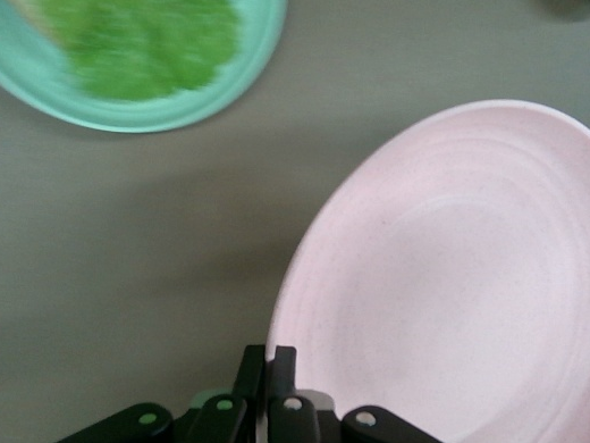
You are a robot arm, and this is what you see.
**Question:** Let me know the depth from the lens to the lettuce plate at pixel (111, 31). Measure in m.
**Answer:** Estimated at 0.258 m.

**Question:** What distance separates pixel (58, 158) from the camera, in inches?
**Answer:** It's roughly 11.1 in from the lens.

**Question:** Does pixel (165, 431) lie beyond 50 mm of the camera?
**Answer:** Yes.

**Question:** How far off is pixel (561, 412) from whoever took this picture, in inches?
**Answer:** 8.3 in or so.

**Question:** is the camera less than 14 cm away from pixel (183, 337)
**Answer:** No.

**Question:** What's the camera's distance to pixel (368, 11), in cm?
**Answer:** Estimated at 33.1 cm.

